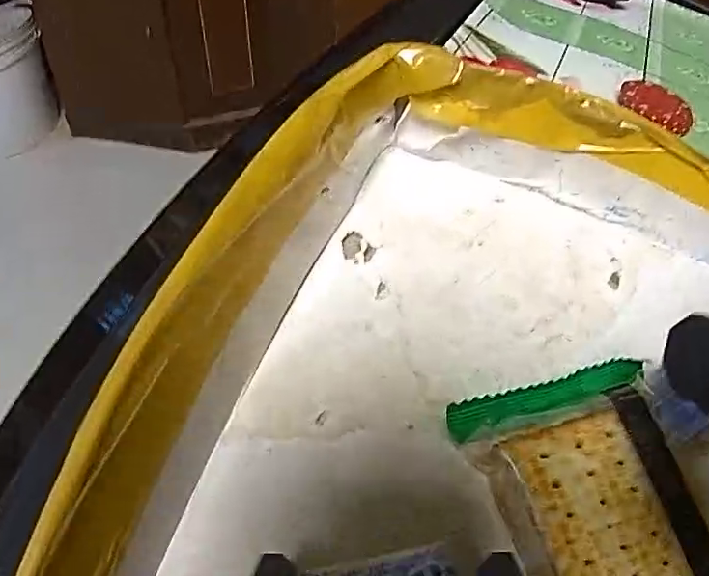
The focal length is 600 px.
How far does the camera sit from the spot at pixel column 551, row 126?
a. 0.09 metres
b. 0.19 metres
b
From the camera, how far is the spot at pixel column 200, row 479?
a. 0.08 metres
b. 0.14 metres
b
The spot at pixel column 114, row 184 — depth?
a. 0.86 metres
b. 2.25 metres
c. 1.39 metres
c
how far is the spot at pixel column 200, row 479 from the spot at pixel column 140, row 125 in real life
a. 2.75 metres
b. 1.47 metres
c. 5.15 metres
b
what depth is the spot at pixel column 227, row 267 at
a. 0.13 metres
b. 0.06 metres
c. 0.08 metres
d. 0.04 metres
a
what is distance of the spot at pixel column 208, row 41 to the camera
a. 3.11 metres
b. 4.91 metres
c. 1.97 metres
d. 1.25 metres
d
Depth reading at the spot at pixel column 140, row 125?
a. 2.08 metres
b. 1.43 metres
b
